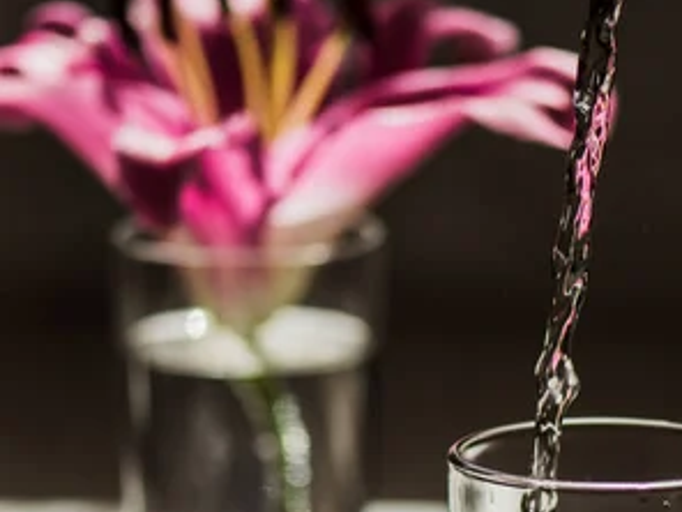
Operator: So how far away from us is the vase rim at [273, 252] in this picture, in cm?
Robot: approximately 93 cm
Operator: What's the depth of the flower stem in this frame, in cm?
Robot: approximately 96 cm
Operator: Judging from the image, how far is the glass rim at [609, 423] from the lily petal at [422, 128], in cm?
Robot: approximately 13 cm
